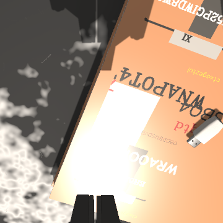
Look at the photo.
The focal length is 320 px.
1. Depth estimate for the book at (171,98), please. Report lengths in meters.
0.217
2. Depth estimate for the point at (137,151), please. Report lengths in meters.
0.236
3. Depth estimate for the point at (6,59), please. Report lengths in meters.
0.217
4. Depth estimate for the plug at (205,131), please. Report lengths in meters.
0.221
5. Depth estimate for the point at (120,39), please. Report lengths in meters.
0.197
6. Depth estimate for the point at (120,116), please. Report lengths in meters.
0.222
